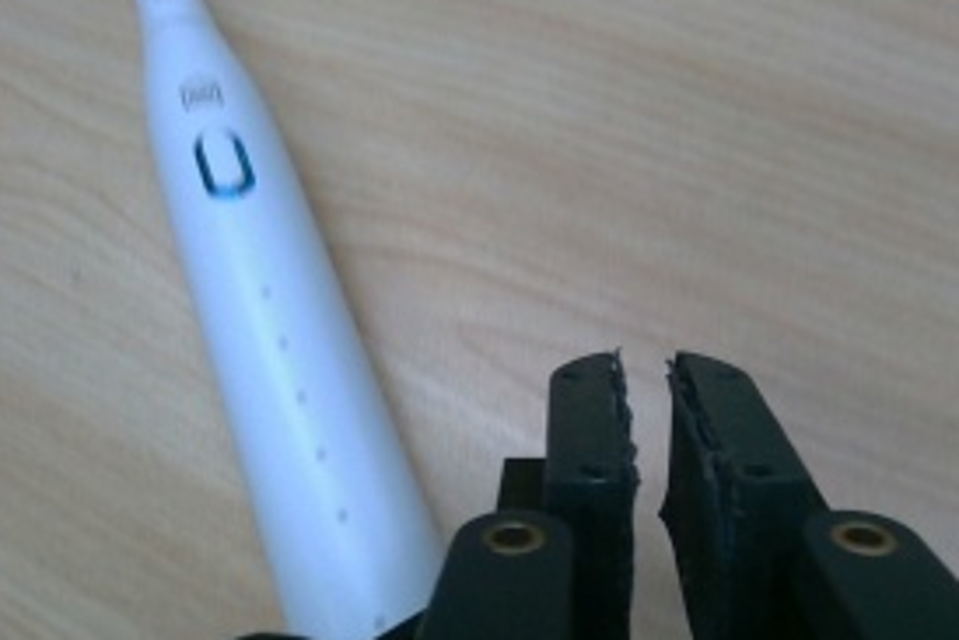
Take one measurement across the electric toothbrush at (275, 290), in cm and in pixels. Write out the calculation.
True size: about 2.4 cm
Endpoints: (200, 312), (334, 273)
Size in pixels = sqrt((334 - 200)^2 + (312 - 273)^2) = 140 px
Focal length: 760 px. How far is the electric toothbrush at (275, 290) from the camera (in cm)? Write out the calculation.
Depth = focal length * true size / size in pixels = 760 * 2.4 / 140 = 13.0 cm
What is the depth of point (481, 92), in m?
0.168
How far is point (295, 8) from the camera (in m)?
0.178
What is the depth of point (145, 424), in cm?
14.1
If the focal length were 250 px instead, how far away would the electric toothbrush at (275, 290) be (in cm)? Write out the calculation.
Depth = focal length * true size / size in pixels = 250 * 2.4 / 140 = 4.3 cm
